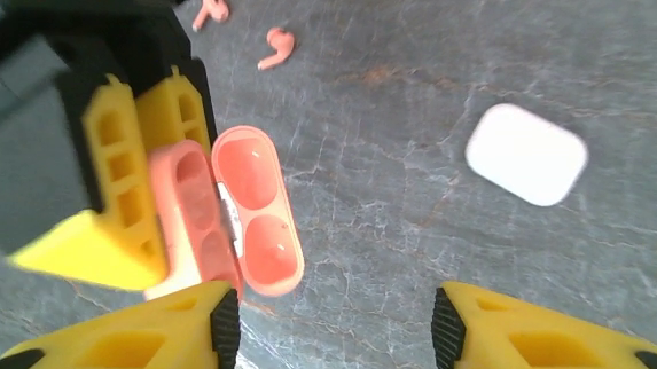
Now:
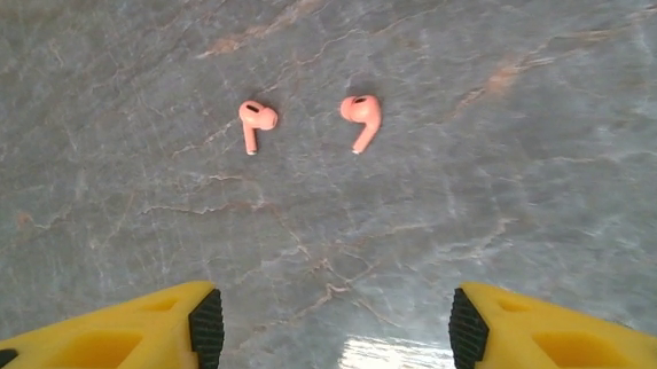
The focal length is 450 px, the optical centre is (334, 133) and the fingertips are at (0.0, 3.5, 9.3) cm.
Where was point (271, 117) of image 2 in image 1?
[223, 12]
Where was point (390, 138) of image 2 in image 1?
[287, 72]
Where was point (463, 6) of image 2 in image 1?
[385, 17]
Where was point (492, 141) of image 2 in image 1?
[345, 112]
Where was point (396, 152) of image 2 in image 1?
[283, 84]
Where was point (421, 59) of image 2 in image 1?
[339, 33]
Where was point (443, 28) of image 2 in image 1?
[364, 22]
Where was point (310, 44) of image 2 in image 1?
out of view
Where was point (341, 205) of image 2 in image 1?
[227, 97]
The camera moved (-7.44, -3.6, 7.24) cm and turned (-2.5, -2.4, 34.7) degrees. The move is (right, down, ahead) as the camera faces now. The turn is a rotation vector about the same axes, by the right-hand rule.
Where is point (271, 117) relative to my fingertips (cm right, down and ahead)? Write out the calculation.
Same point in image 1: (223, 12)
Lens distortion: small
With the camera's turn undone = (223, 12) rotated by (2.5, 2.4, -34.7) degrees = (186, 73)
Shift in x = 186 - 271 = -85 px
Pixels from centre = 186 - 334 = -148 px
Depth = (focal length * move right - pixels from centre * move ahead) / shift = (450 * (-7.44) - (-148) * 7.24) / (-85) = (-3348 - (-1071.52)) / (-85) = -2276.48 / (-85) = 26.8 cm
Right of the camera = (x - centre x) * depth / focal length = (271 - 334) * 26.8 / 450 = -3.8 cm
Down from the camera = (y - centre y) * depth / focal length = (117 - 133) * 26.8 / 450 = -1.0 cm
Offset = (right, down, depth) - fingertips = (-3.8, -1.0, 26.8) - (0.0, 3.5, 9.3) = (-3.8, -4.5, 17.5) cm
Would closing now pinch that exact spot? no
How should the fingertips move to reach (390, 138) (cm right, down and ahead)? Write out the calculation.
Same point in image 1: (287, 72)
Lens distortion: small
With the camera's turn undone = (287, 72) rotated by (2.5, 2.4, -34.7) degrees = (273, 86)
Shift in x = 273 - 390 = -117 px
Pixels from centre = 273 - 334 = -61 px
Depth = (focal length * move right - pixels from centre * move ahead) / shift = (450 * (-7.44) - (-61) * 7.24) / (-117) = (-3348 - (-441.64)) / (-117) = -2906.36 / (-117) = 24.8 cm
Right of the camera = (x - centre x) * depth / focal length = (390 - 334) * 24.8 / 450 = 3.1 cm
Down from the camera = (y - centre y) * depth / focal length = (138 - 133) * 24.8 / 450 = 0.3 cm
Offset = (right, down, depth) - fingertips = (3.1, 0.3, 24.8) - (0.0, 3.5, 9.3) = (3.1, -3.2, 15.5) cm
Would closing now pinch that exact spot? no
